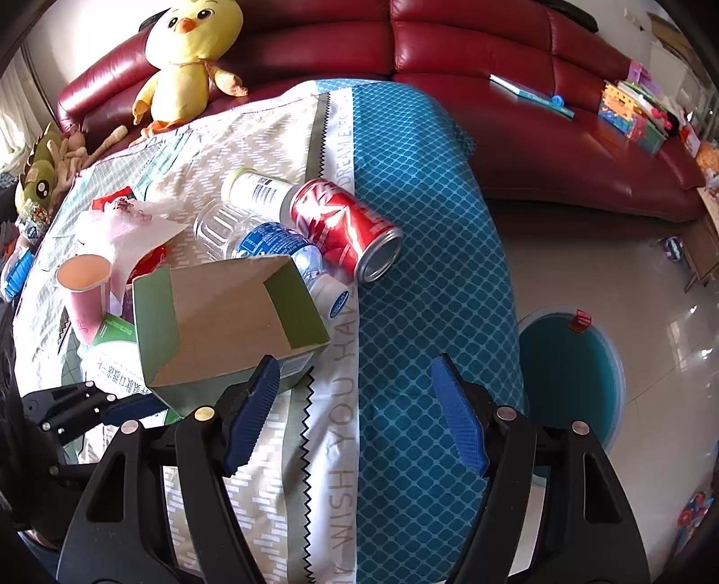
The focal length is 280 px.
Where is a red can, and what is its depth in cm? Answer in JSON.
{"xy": [355, 238], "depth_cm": 20.9}
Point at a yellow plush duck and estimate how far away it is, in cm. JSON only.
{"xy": [185, 81], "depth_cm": 51.1}
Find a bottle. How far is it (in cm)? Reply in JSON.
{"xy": [225, 232], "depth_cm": 21.5}
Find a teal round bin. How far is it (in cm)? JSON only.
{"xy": [573, 373], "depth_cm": 32.8}
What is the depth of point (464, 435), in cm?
7.3
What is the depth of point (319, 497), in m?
0.159
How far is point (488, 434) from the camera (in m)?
0.065
